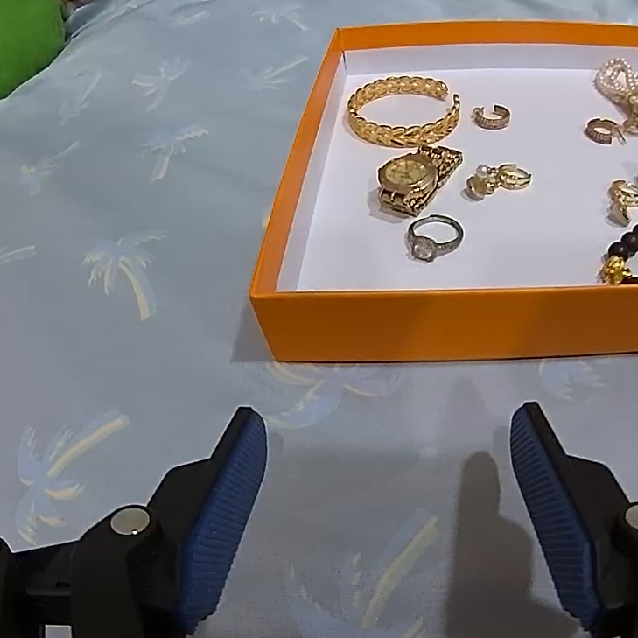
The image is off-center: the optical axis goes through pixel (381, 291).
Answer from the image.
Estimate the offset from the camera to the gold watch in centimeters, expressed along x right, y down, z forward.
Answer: [1.3, -3.6, 20.3]
